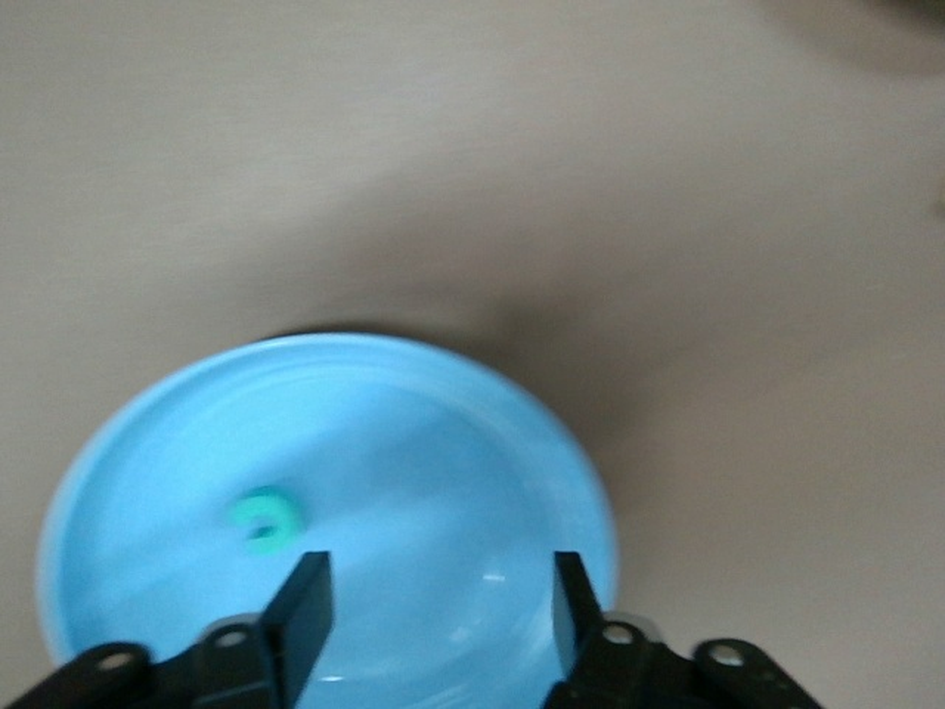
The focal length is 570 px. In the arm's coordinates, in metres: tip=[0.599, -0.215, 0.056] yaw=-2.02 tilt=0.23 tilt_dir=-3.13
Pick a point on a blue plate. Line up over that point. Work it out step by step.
Blue plate: at (389, 454)
Spot straight below the gripper: (434, 483)
Offset right in the picture: about -0.016 m
Offset up in the picture: about 0.013 m
Picture right, in the arm's axes = (cos(yaw), sin(yaw)) = (cos(-2.02), sin(-2.02)) = (-0.434, -0.901)
Picture up, in the arm's axes = (-sin(yaw), cos(yaw)) = (0.901, -0.434)
Move = offset right * picture right + offset up * picture up = -0.016 * (-0.434, -0.901) + 0.013 * (0.901, -0.434) = (0.019, 0.009) m
New position = tip + move = (0.599, -0.215) + (0.019, 0.009) = (0.618, -0.206) m
Length of the move = sqrt(0.019^2 + 0.009^2) = 0.021 m
Lined up before the move (within 0.02 m)? 0.021 >= 0.02, so no
